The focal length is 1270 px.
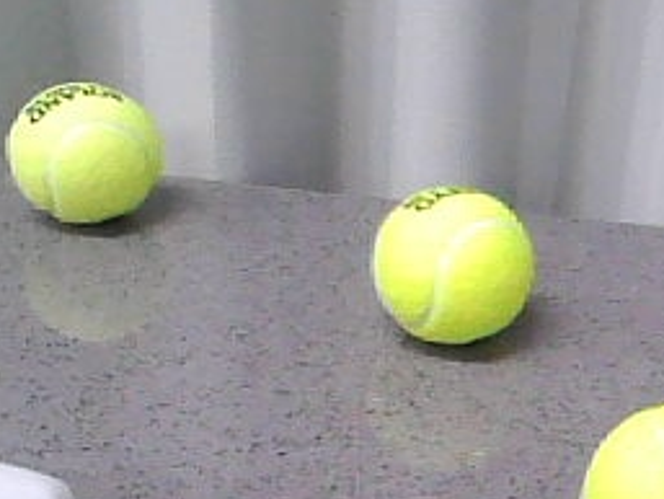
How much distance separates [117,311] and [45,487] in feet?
0.775

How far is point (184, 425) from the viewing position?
1.592 feet

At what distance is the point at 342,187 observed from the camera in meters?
0.722

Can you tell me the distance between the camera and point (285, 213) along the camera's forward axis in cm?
66.6

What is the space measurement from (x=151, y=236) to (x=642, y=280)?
0.240 m

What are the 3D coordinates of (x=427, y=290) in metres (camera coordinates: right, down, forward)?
(0.038, 0.017, 0.513)

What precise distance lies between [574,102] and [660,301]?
0.137 metres

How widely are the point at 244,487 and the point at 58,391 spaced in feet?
0.316

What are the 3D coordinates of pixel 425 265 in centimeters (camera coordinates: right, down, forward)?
(3.7, 0.6, 51.2)

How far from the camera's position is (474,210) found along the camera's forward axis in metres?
0.523

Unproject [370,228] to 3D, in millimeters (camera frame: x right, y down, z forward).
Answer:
(20, -11, 652)

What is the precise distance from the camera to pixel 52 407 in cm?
49.6

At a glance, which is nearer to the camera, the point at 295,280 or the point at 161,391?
the point at 161,391

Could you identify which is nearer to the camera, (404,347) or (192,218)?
(404,347)

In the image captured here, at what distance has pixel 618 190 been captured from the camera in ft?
2.240

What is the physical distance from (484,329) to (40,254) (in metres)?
0.217

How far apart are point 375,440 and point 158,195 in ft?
0.835

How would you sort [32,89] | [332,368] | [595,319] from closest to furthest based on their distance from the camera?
[332,368], [595,319], [32,89]

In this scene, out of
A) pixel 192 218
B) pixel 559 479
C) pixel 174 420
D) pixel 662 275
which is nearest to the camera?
pixel 559 479

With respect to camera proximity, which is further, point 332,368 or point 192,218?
point 192,218

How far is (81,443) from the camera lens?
1.556 feet

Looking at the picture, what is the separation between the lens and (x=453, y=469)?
0.459 metres

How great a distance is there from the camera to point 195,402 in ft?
1.641
